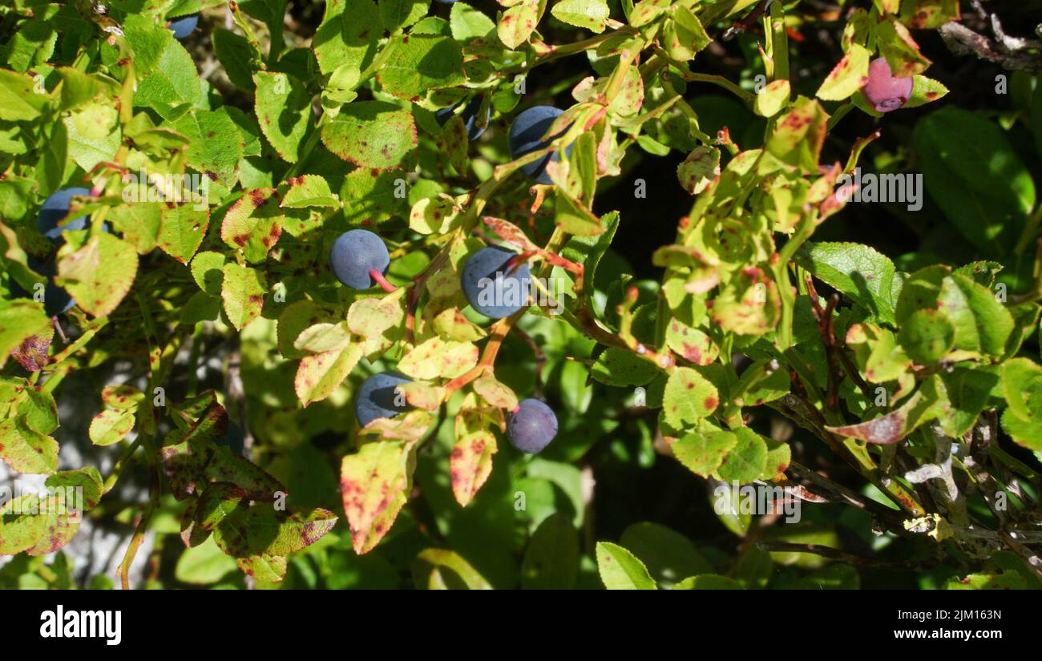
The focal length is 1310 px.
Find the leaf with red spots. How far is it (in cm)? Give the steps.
Location: (900, 417)
Edge pixels: (834, 433), (943, 396)
Apparent span = √((943 - 834)² + (433 - 396)²) = 115 px
True span ≈ 1.0 cm
Depth = focal length · true span / apparent span = 1310 · 1.0 / 115 = 11.4 cm
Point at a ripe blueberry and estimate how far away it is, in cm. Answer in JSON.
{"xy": [534, 141], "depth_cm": 13.3}
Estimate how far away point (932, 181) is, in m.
0.170
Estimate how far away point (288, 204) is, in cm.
13.4
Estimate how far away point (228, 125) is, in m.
0.141
